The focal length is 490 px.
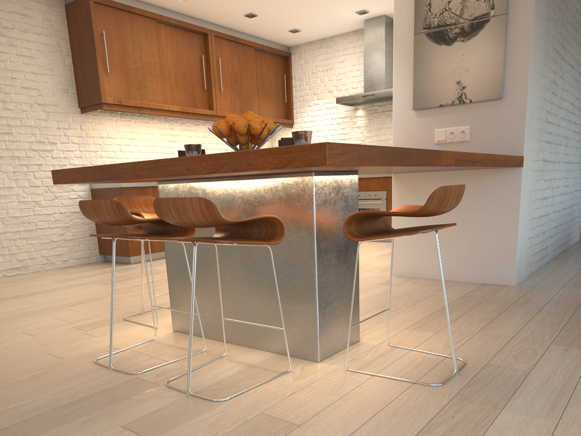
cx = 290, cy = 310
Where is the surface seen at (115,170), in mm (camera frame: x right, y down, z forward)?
(-781, -623, 2207)

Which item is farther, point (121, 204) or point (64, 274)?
point (64, 274)

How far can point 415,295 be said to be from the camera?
138 inches

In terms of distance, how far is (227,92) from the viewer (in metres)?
6.59

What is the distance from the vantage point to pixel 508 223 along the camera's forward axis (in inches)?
142

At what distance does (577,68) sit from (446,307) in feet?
13.1

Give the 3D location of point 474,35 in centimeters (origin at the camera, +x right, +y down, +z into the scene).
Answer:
(128, -191, 344)

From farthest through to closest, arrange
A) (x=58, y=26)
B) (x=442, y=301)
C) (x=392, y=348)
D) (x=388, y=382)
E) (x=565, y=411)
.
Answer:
1. (x=58, y=26)
2. (x=442, y=301)
3. (x=392, y=348)
4. (x=388, y=382)
5. (x=565, y=411)

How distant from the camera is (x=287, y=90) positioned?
24.9ft

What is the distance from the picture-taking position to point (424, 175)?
3.90 m

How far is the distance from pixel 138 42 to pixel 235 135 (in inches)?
160

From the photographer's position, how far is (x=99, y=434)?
1683 millimetres

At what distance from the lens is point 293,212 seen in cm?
216

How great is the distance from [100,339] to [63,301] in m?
1.25

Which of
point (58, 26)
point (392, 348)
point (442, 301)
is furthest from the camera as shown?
point (58, 26)

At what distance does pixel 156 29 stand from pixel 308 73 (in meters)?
2.53

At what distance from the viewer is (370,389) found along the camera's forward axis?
1.95 meters

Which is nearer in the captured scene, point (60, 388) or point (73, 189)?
point (60, 388)

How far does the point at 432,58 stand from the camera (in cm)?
364

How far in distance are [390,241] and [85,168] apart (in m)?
4.82

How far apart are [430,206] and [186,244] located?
1.34 m

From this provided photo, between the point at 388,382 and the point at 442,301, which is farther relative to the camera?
the point at 442,301

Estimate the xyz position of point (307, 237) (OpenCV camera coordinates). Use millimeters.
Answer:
(73, -315, 2146)
